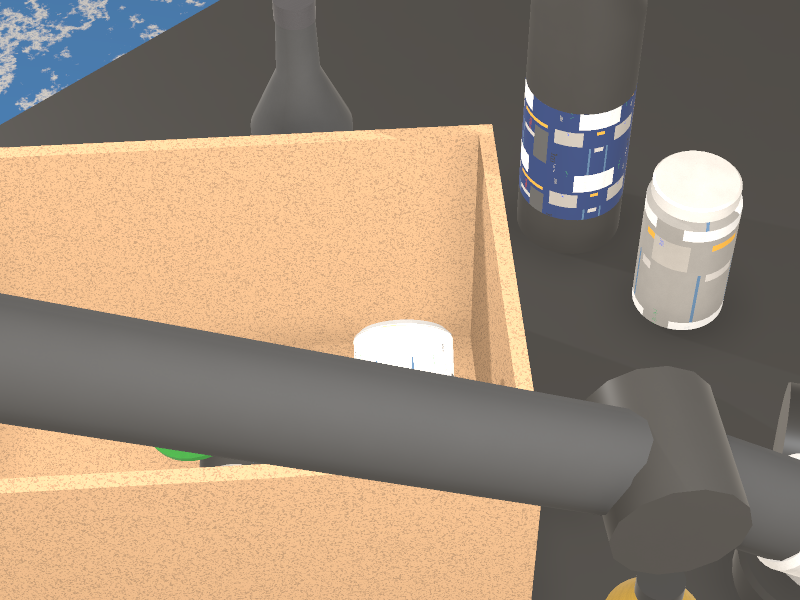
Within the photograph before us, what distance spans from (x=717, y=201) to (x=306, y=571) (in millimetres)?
433

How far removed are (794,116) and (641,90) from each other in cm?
14.1

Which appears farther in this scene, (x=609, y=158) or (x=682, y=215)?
(x=609, y=158)

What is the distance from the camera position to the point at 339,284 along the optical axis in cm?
127.0

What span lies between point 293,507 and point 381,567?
87 mm

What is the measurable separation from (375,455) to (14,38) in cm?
250.4

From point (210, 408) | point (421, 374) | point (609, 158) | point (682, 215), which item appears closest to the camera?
point (210, 408)

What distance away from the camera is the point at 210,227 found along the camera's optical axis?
3.989 ft

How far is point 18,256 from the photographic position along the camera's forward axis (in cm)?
122.5

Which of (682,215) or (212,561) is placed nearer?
(212,561)

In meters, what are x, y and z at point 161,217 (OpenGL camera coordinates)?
(-0.174, 0.060, -1.205)

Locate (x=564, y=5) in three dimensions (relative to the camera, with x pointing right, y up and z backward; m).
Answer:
(0.122, 0.218, -1.219)

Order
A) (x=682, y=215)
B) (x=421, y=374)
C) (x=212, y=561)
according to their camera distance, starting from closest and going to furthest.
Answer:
(x=421, y=374) → (x=212, y=561) → (x=682, y=215)

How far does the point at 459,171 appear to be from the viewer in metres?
1.191

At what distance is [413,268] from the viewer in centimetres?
126.3

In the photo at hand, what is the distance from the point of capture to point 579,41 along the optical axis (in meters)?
1.226

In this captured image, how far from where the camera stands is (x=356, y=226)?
1225 mm

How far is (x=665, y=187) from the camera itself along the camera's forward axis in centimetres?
124.7

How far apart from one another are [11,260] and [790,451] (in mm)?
581

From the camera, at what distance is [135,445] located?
125.4cm

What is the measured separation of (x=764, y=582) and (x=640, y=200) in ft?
1.363

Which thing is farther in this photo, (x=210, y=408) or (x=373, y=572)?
(x=373, y=572)

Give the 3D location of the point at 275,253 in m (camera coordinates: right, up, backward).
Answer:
(-0.094, 0.035, -1.241)
